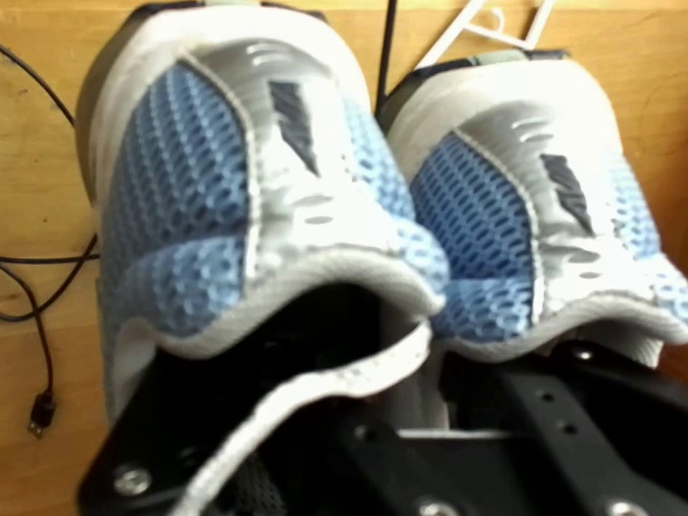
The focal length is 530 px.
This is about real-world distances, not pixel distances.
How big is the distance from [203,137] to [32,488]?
0.365 m

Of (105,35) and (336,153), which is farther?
(105,35)

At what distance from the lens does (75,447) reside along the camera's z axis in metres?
0.353

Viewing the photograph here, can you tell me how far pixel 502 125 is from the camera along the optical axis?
0.144m

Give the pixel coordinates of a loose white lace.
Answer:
(307, 390)

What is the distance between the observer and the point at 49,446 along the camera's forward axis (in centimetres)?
34.6

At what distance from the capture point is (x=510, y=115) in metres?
0.146

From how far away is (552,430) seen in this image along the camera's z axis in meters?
0.090

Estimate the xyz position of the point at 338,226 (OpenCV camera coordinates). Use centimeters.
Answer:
(-0.1, -0.6, 9.4)

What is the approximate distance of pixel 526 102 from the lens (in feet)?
0.483

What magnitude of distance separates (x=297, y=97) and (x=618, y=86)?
355 millimetres

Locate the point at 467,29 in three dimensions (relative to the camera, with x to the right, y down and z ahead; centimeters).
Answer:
(7.5, -14.1, 33.1)

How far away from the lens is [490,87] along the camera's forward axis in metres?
0.156

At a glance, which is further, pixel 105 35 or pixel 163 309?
pixel 105 35

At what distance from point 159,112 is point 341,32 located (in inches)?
8.70

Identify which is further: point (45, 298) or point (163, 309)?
point (45, 298)

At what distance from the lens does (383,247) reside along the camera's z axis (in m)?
0.095

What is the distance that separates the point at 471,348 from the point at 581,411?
0.094 ft
